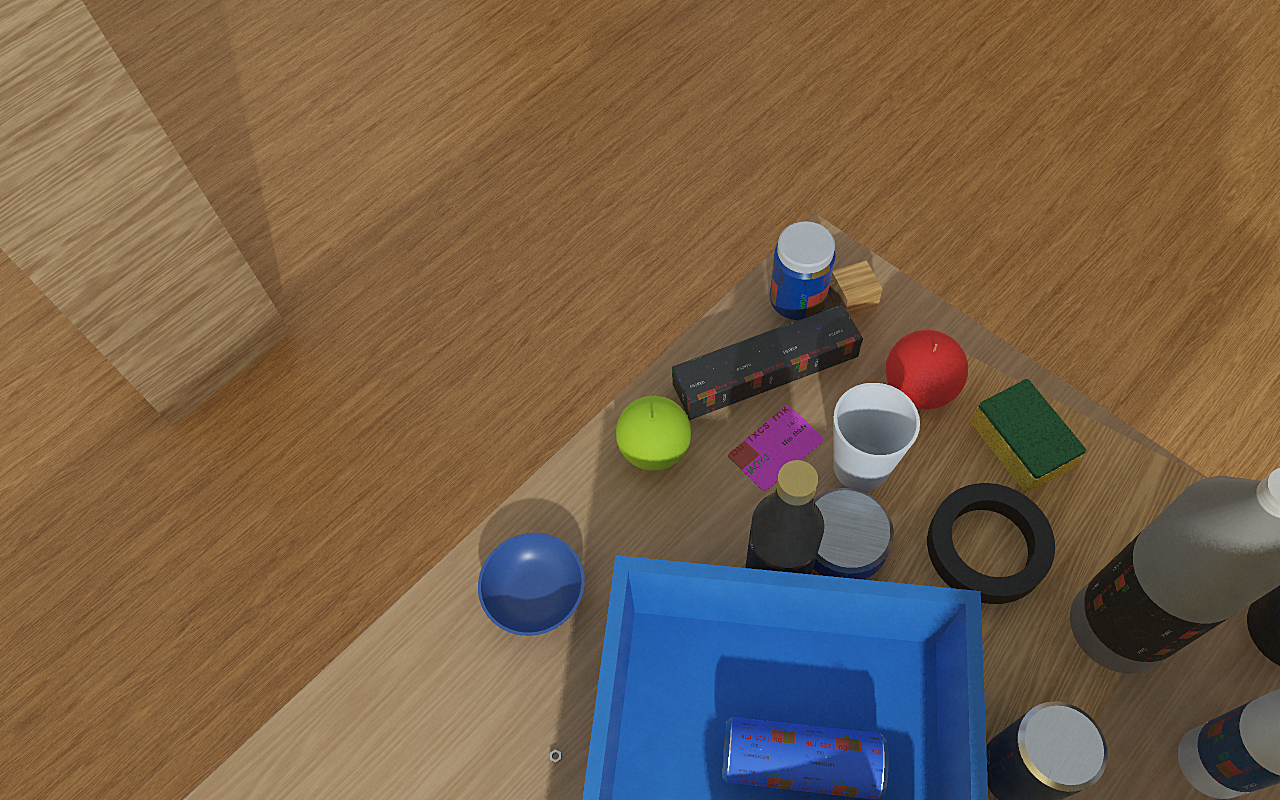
I'd like the distance from the camera to the block @ [855, 289]. Use inches.
43.0
Work out which of the bottle @ [787, 523] and the card @ [775, 447] is closer to the camera.
bottle
Give me the depth of the spot at pixel [938, 664]. Use inches.
36.6
Work out how far the spot at pixel [686, 318] is from the camera's viewpoint. Use inches.
80.2
How far away does the sponge @ [1027, 435] sit from the point where this was shot? Use inches.
39.5
